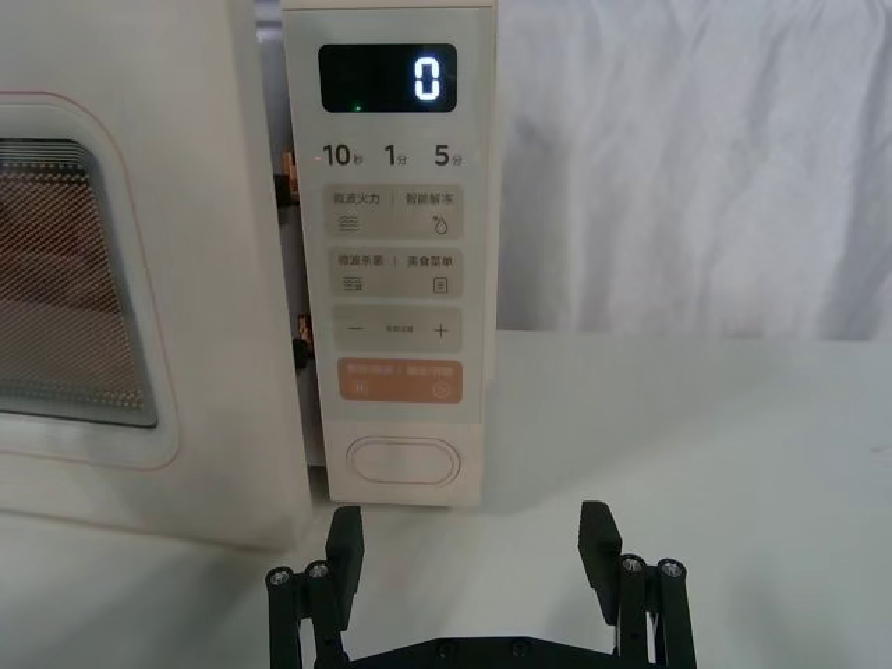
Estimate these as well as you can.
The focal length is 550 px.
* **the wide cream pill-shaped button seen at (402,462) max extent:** 2.3 in
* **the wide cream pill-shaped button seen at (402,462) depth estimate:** 10.9 in
